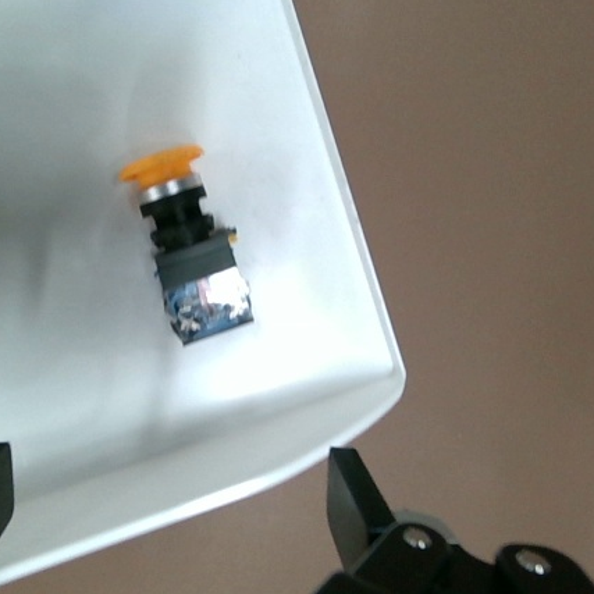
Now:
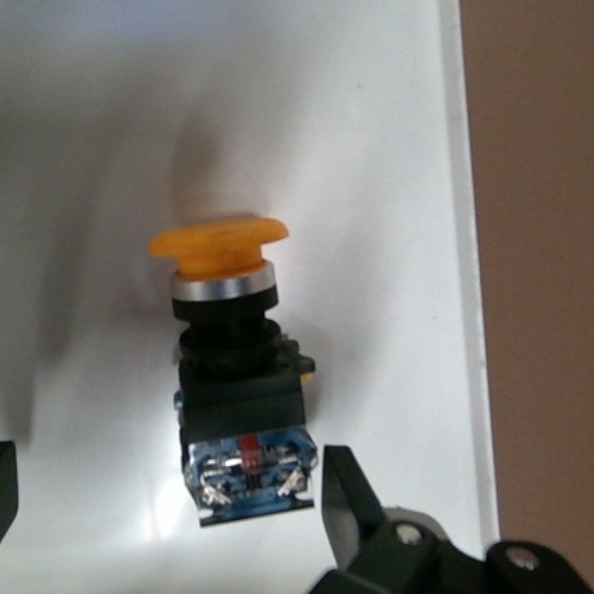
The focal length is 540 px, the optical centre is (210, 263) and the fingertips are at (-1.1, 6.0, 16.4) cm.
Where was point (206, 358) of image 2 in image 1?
[166, 235]
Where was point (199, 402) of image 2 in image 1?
[167, 265]
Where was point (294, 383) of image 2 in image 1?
[224, 242]
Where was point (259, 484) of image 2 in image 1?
[215, 311]
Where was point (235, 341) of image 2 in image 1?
[182, 222]
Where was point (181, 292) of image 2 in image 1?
[143, 197]
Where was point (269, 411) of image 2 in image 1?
[212, 262]
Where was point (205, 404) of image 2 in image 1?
[170, 265]
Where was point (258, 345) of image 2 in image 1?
[196, 221]
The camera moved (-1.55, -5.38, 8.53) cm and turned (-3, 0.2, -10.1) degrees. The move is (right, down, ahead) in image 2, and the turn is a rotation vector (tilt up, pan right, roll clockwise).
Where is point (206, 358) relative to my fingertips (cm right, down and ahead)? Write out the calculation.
In image 1: (166, 235)
Lens distortion: small
Corrected for the turn = (166, 235) rotated by (3, -0.2, 10.1) degrees = (172, 199)
Shift in y = 199 - 358 = -159 px
Pixels from centre = 199 - 263 = -64 px
Depth = (focal length * move down - pixels from centre * move ahead) / shift = (540 * (-5.38) - (-64) * 8.53) / (-159) = (-2905.2 - (-545.92)) / (-159) = -2359.28 / (-159) = 14.8 cm
Right of the camera = (x - centre x) * depth / focal length = (206 - 210) * 14.8 / 540 = -0.1 cm
Down from the camera = (y - centre y) * depth / focal length = (358 - 263) * 14.8 / 540 = 2.6 cm
From the fingertips = (right, down, depth) - fingertips = (-0.1, 2.6, 14.8) - (-1.1, 6.0, 16.4) = (1.0, -3.4, -1.6) cm
Is that point where the fingertips would close? no
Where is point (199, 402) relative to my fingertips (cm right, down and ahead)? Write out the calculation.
In image 1: (167, 265)
Lens distortion: small
Corrected for the turn = (167, 265) rotated by (3, -0.2, 10.1) degrees = (168, 229)
Shift in y = 229 - 402 = -173 px
Pixels from centre = 229 - 263 = -34 px
Depth = (focal length * move down - pixels from centre * move ahead) / shift = (540 * (-5.38) - (-34) * 8.53) / (-173) = (-2905.2 - (-290.02)) / (-173) = -2615.18 / (-173) = 15.1 cm
Right of the camera = (x - centre x) * depth / focal length = (199 - 210) * 15.1 / 540 = -0.3 cm
Down from the camera = (y - centre y) * depth / focal length = (402 - 263) * 15.1 / 540 = 3.9 cm
From the fingertips = (right, down, depth) - fingertips = (-0.3, 3.9, 15.1) - (-1.1, 6.0, 16.4) = (0.8, -2.1, -1.3) cm
Is that point where the fingertips would close? no
